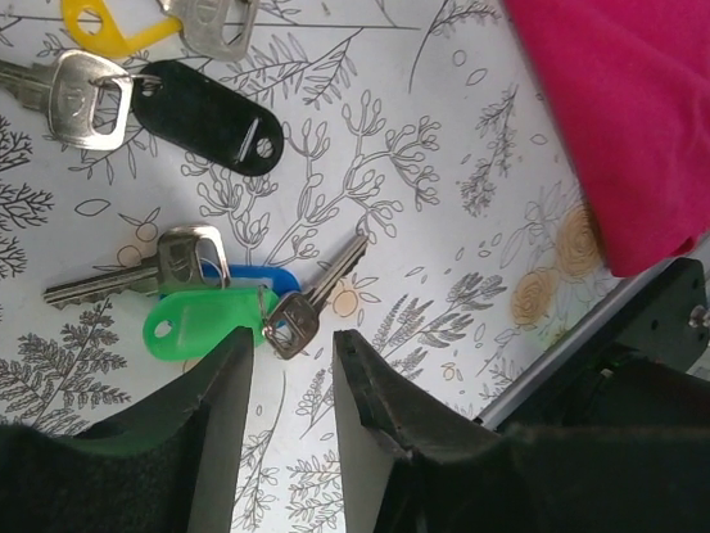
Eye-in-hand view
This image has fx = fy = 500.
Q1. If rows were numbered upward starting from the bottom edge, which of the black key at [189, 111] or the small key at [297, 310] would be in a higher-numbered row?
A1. the black key

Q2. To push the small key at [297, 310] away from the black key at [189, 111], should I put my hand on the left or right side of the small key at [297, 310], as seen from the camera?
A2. left

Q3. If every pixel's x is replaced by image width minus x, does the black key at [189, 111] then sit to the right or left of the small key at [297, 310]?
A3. right

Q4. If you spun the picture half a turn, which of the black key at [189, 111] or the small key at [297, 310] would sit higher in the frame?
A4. the small key

